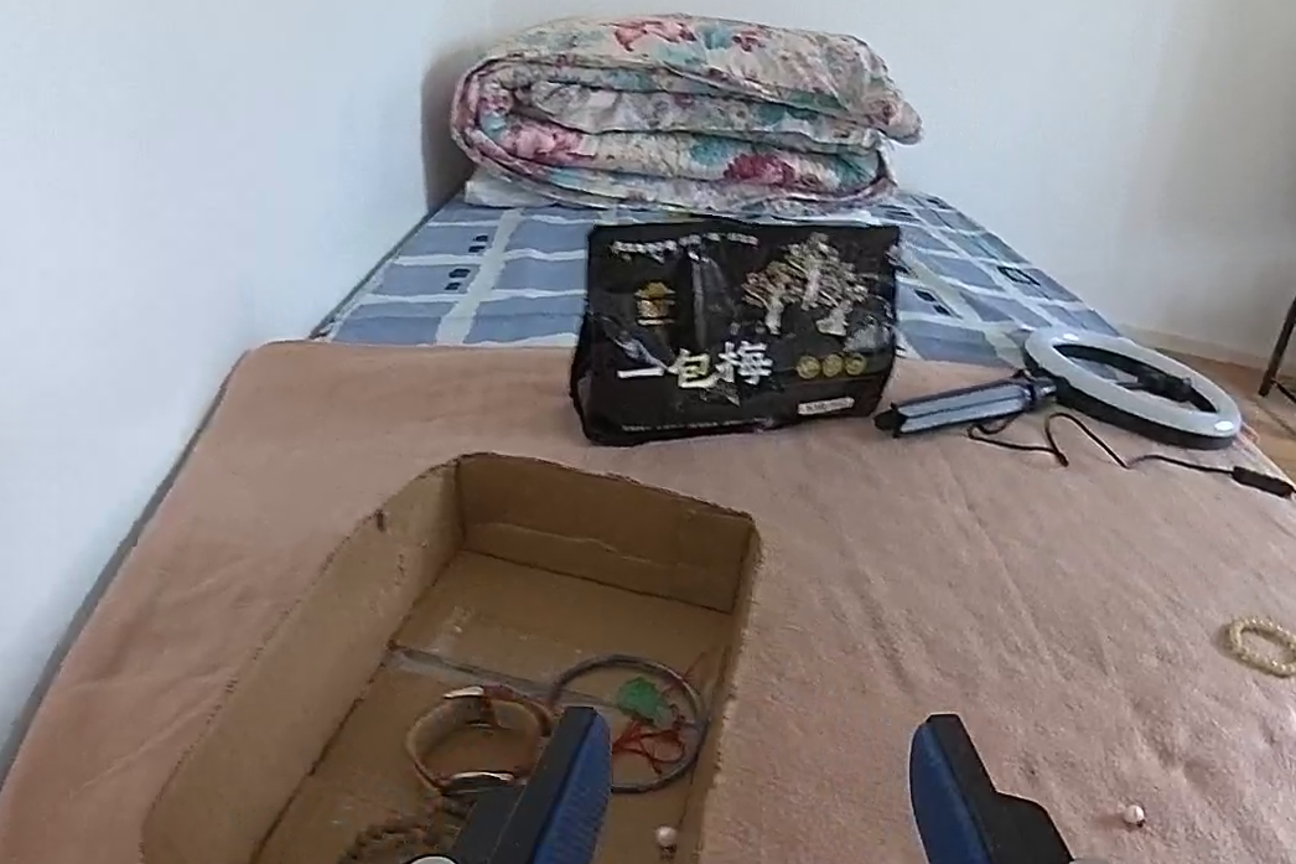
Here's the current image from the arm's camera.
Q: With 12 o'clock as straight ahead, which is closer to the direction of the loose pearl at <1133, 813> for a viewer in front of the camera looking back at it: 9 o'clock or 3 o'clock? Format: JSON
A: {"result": "9 o'clock"}
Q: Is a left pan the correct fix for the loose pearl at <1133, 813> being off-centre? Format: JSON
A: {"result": "no"}
